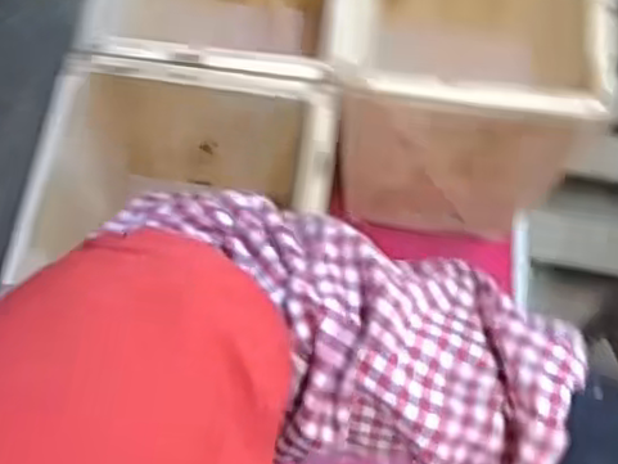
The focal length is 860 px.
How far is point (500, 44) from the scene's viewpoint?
3.193 ft

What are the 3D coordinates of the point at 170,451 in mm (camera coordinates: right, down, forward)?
(-41, 65, 261)

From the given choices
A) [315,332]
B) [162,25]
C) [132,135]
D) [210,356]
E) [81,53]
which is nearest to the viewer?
[210,356]

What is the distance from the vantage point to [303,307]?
0.34 metres

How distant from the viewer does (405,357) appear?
1.131 feet

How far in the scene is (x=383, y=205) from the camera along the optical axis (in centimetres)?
101.3

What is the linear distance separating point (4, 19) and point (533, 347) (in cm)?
167.0

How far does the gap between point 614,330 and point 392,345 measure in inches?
35.53

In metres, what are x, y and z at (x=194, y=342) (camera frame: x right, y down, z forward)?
(-0.040, 0.038, 0.304)

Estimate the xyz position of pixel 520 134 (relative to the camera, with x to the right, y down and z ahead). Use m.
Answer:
(0.200, -0.092, 0.808)

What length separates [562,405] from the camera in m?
0.33

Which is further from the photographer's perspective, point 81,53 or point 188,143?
point 188,143

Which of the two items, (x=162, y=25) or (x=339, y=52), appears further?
(x=162, y=25)

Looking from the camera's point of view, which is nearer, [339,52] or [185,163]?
[339,52]

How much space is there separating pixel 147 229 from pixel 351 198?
683 millimetres

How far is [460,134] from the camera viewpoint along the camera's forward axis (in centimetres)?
83.0

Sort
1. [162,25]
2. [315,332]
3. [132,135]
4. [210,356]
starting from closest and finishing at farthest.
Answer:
[210,356] < [315,332] < [132,135] < [162,25]

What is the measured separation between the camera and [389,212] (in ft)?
3.37

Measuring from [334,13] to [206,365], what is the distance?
55.8 cm

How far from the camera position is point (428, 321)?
36.2cm

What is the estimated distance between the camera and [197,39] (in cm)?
99.0

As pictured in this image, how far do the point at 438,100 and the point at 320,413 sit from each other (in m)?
0.49

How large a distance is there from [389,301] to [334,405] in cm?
4.8
